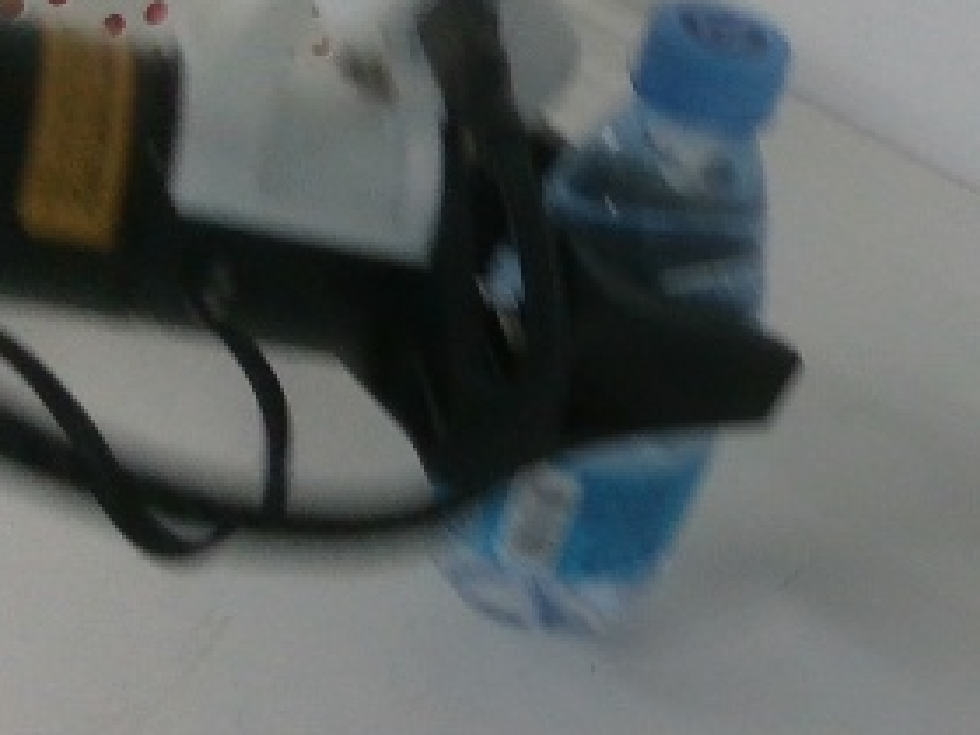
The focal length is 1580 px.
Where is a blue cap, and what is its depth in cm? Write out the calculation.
Pixel: (712, 54)
Edges: (641, 46), (780, 81)
Apparent size = √((780 - 641)² + (81 - 46)²) = 143 px
Physical size ≈ 2.9 cm
Distance = focal length · physical size / apparent size = 1580 · 2.9 / 143 = 32.0 cm
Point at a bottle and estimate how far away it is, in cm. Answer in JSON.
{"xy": [558, 547], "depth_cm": 38.0}
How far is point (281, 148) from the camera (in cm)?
28.7
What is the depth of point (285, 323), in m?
0.30
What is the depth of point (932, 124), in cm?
63.3
